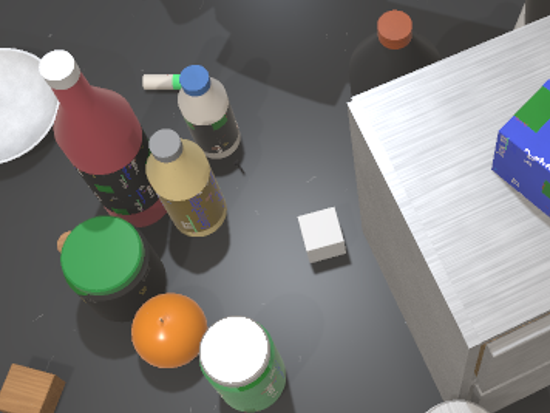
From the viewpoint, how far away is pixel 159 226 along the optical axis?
1181mm

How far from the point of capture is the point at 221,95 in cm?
110.8

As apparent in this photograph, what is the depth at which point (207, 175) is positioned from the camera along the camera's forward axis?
1.07 meters

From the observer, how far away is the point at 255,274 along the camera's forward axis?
45.18 inches

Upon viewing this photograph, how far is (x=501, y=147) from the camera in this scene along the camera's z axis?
77.6cm

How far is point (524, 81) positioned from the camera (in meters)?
0.85

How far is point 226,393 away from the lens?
100.9cm

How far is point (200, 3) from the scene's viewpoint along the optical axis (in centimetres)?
128.2

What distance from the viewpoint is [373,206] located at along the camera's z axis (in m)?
0.97
